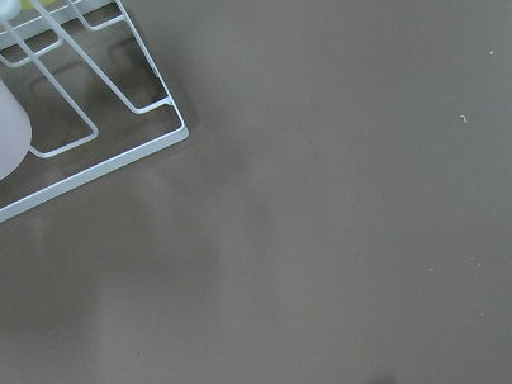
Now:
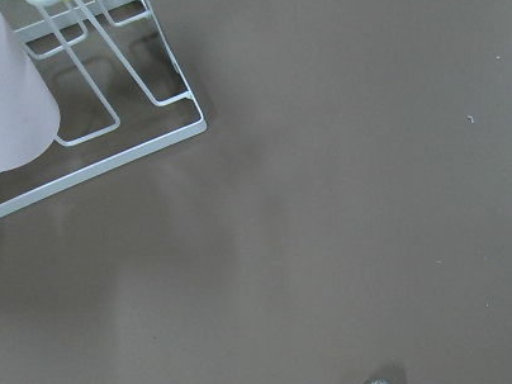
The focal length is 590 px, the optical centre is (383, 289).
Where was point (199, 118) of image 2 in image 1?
[180, 125]
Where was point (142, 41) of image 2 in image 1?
[121, 45]
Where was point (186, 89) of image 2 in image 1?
[166, 94]
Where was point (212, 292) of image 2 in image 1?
[196, 306]
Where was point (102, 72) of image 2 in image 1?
[78, 80]
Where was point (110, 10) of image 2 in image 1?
[87, 14]
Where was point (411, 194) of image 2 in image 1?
[401, 199]
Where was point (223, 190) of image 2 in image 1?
[207, 200]
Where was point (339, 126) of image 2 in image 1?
[325, 129]
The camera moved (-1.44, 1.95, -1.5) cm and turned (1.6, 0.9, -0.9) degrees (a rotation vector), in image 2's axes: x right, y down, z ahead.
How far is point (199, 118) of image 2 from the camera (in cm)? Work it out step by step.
In image 1: (180, 125)
Lens distortion: small
With the camera's turn undone = (180, 125) rotated by (-1.6, -0.9, 0.9) degrees = (174, 139)
Shift in x = 174 - 199 = -25 px
Pixels from centre = 174 - 383 = -209 px
Depth = (focal length * move right - pixels from centre * move ahead) / shift = (590 * (-1.44) - (-209) * (-1.5)) / (-25) = (-849.6 - 313.5) / (-25) = -1163.1 / (-25) = 46.5 cm
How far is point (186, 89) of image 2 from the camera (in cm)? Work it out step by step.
In image 1: (166, 94)
Lens distortion: small
With the camera's turn undone = (166, 94) rotated by (-1.6, -0.9, 0.9) degrees = (160, 108)
Shift in x = 160 - 186 = -26 px
Pixels from centre = 160 - 383 = -223 px
Depth = (focal length * move right - pixels from centre * move ahead) / shift = (590 * (-1.44) - (-223) * (-1.5)) / (-26) = (-849.6 - 334.5) / (-26) = -1184.1 / (-26) = 45.5 cm
